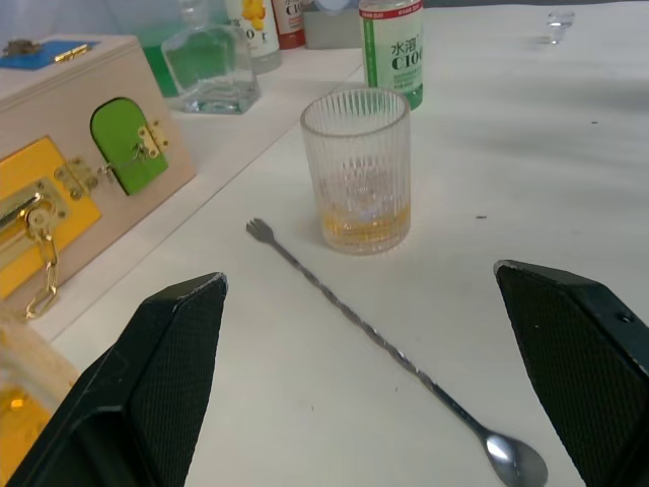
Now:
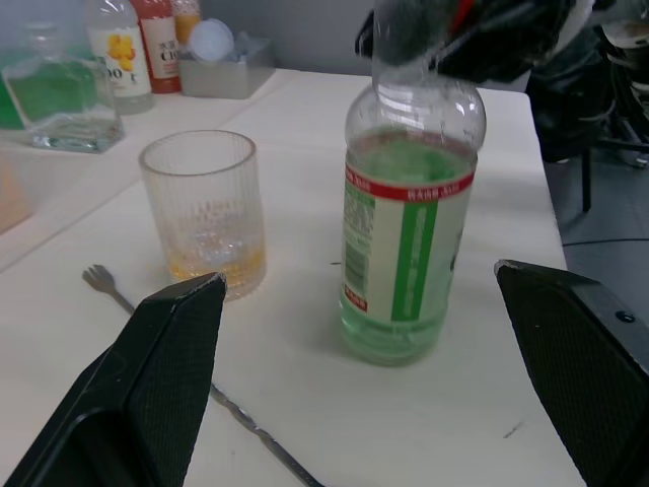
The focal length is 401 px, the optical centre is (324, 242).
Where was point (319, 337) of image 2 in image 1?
[469, 290]
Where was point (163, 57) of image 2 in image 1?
[288, 11]
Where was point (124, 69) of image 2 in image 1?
[256, 29]
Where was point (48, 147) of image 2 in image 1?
[197, 111]
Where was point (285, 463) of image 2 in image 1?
[444, 403]
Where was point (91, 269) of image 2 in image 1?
[252, 222]
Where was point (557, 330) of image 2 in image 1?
on the gripper
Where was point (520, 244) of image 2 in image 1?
out of view
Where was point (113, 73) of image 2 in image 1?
[246, 34]
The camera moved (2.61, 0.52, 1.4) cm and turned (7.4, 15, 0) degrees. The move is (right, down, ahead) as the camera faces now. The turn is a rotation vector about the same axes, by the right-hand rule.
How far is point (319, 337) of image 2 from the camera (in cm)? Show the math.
In image 1: (469, 290)
Lens distortion: small
Corrected for the turn = (469, 290) rotated by (-7.4, -15, 0) degrees = (360, 340)
Disparity in x = 360 - 319 = 41 px
Pixels from centre = 360 - 324 = 36 px
Depth = (focal length × move right - pixels from centre × move ahead) / disparity = (401 × 2.61 - 36 × 1.4) / 41 = (1046.61 - 50.4) / 41 = 996.21 / 41 = 24.3 cm
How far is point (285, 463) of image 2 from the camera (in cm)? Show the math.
In image 1: (444, 403)
Lens distortion: small
Corrected for the turn = (444, 403) rotated by (-7.4, -15, 0) degrees = (339, 458)
Disparity in x = 339 - 285 = 54 px
Pixels from centre = 339 - 324 = 15 px
Depth = (focal length × move right - pixels from centre × move ahead) / disparity = (401 × 2.61 - 15 × 1.4) / 54 = (1046.61 - 21) / 54 = 1025.61 / 54 = 19.0 cm
